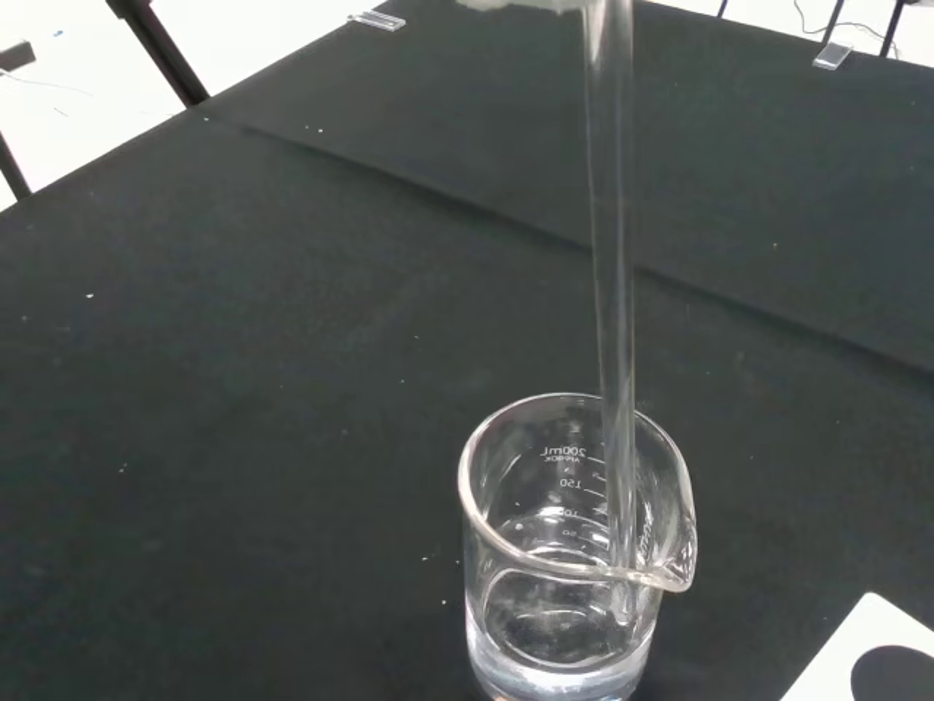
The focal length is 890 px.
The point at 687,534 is 3.6 inches above the table.
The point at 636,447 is 3.4 inches above the table.
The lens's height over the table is 11.9 inches.
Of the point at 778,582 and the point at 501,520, the point at 501,520 is higher.
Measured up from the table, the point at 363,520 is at 0.0 inches.
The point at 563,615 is 2.0 inches above the table.
